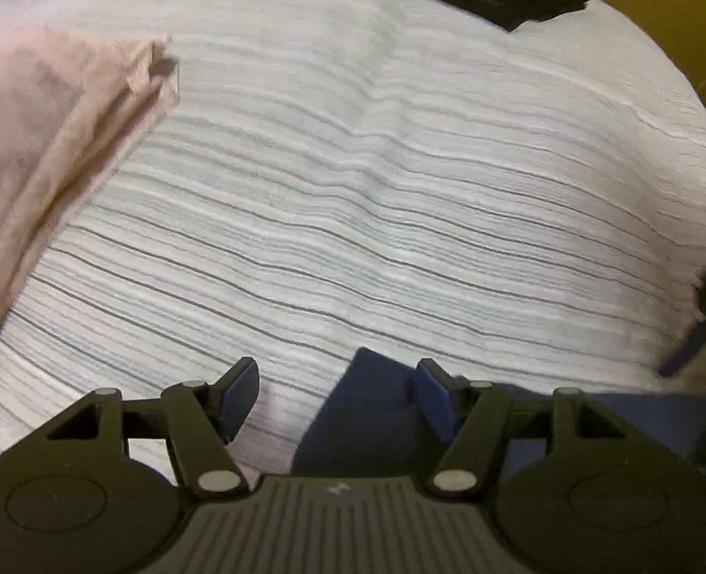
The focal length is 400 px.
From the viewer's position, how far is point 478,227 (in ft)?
0.780

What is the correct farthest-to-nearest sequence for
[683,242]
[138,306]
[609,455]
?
[683,242] > [138,306] > [609,455]

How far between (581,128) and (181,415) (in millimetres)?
359

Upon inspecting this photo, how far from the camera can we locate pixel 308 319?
204mm

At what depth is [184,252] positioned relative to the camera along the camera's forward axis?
0.678ft

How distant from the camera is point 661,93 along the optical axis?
0.352m

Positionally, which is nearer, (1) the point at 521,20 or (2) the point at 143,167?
(2) the point at 143,167

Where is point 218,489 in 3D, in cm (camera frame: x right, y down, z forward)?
(-2.2, 3.4, 5.8)

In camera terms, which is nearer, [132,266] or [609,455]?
[609,455]

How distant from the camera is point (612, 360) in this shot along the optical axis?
0.696ft

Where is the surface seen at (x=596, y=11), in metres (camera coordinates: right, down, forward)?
(0.379, -0.421, 0.419)

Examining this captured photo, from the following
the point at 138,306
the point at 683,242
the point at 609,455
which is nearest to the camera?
the point at 609,455

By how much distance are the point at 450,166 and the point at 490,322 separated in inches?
4.23

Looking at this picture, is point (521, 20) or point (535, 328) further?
point (521, 20)

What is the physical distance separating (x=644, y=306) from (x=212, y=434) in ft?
0.937

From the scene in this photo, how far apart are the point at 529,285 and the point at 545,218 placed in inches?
2.15

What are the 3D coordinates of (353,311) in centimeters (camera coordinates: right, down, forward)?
(0.0, 1.2, 20.9)

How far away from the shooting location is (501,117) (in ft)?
0.925

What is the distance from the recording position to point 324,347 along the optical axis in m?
0.199

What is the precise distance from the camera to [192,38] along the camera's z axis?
267mm

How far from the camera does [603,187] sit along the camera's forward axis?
26.6 cm

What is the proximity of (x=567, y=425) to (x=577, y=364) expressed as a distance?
16.3 cm

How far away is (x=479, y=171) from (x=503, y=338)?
0.115 meters
